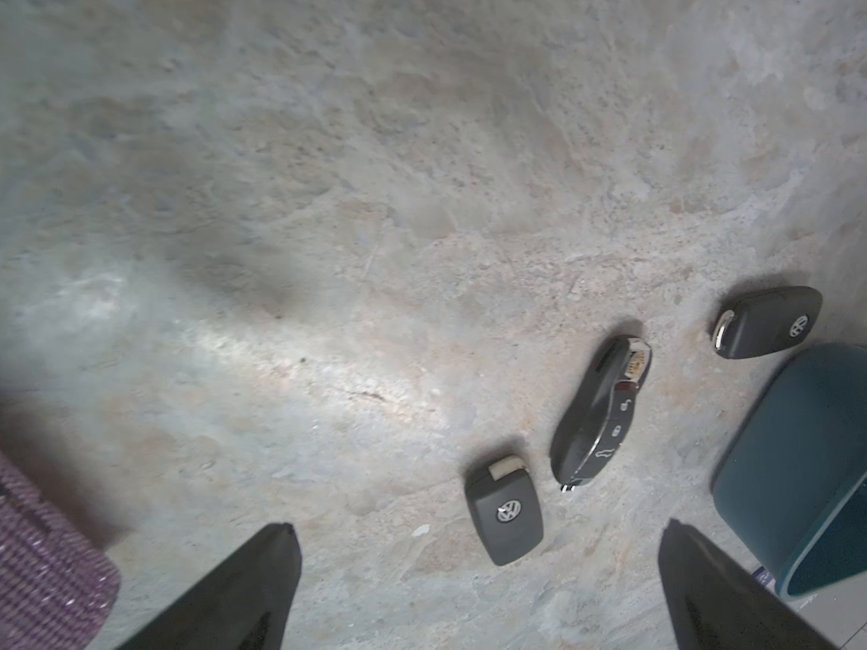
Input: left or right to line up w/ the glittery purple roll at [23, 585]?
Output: It's left for the glittery purple roll at [23, 585].
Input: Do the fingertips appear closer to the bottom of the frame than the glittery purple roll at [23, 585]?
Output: No.
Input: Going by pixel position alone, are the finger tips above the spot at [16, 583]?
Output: Yes.
